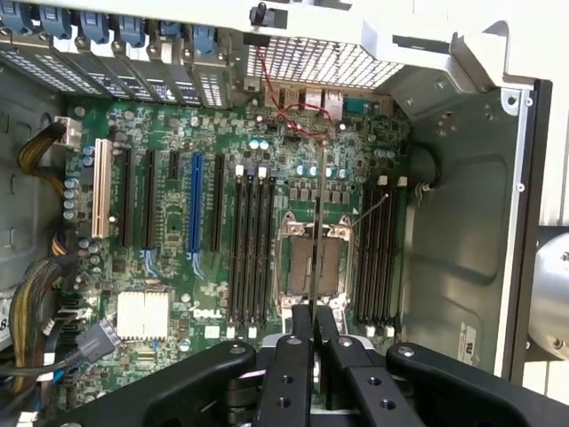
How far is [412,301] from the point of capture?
0.345 meters

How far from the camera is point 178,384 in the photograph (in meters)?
0.085

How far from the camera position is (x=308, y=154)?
34.3 centimetres

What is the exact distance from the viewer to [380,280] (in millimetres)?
361

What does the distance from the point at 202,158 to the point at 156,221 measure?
7.4 centimetres

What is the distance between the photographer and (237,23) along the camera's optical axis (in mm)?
181

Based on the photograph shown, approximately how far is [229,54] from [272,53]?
2.7cm

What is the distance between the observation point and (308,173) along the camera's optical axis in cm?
34.4

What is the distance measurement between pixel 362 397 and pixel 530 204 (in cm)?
19.3

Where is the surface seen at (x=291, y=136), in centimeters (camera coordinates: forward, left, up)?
(33.9, -0.7, 7.8)

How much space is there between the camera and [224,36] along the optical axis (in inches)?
7.85

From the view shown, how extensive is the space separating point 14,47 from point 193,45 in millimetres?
110

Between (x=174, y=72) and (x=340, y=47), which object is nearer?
(x=340, y=47)

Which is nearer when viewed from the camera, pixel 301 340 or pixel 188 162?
pixel 301 340

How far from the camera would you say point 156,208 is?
330 millimetres

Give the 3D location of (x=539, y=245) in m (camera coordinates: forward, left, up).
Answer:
(0.385, -0.285, -0.031)

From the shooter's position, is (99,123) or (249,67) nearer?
(249,67)
